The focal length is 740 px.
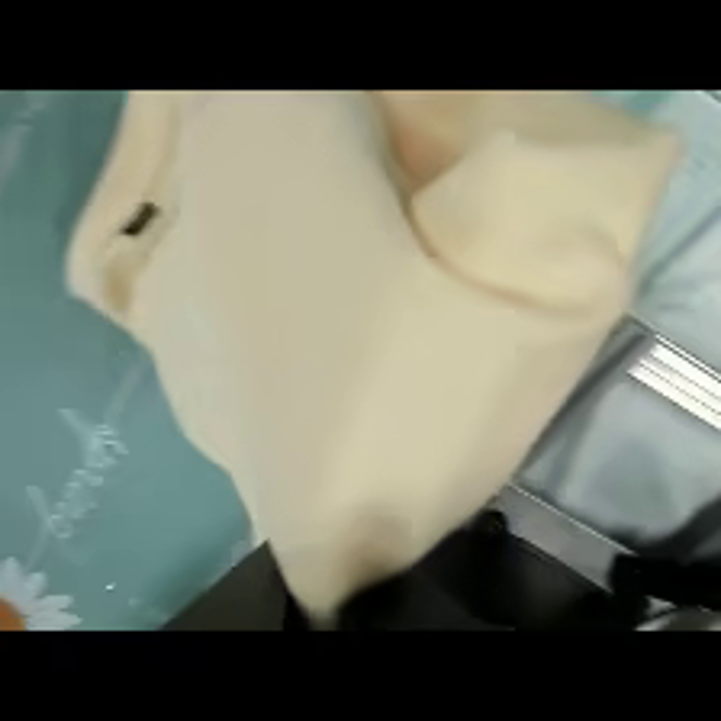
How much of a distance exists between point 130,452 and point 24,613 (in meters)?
0.171

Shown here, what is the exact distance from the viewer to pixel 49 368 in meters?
0.445

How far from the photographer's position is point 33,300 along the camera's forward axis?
424 millimetres

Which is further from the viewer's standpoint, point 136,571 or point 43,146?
point 136,571

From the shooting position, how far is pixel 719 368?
1.286 feet

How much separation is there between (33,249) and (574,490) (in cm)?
34.0

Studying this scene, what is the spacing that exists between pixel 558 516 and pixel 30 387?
0.332 meters

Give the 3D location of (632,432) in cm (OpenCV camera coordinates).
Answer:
(18.0, 1.8, 41.6)

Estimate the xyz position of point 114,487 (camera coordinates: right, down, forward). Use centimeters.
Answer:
(-13.1, 5.7, 48.5)

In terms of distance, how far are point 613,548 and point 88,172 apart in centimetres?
37.2

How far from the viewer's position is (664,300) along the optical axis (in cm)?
38.2

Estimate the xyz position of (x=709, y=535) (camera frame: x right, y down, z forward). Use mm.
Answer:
(234, 80, 437)

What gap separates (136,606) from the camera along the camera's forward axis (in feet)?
1.743

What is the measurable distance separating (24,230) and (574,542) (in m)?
0.370

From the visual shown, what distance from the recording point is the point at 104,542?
50.7 centimetres

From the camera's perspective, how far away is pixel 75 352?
437 mm

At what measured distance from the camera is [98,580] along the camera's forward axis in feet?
1.718

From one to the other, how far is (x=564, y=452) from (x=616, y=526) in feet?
0.200

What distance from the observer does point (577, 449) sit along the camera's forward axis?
426 mm
